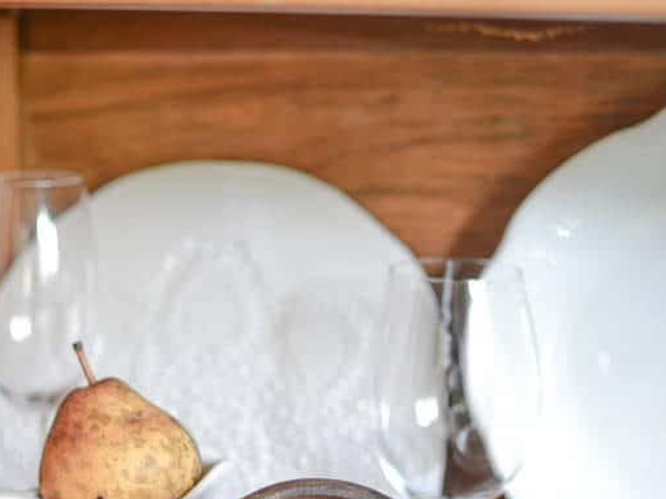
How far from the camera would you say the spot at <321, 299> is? ~91.5 cm.
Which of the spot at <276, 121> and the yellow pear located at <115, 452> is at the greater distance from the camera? The spot at <276, 121>.
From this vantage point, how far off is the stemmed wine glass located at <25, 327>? ~89.1 cm.
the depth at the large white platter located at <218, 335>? ~92.9 cm.
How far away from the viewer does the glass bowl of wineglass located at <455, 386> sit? ~84.2 cm.
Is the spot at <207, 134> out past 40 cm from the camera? Yep.
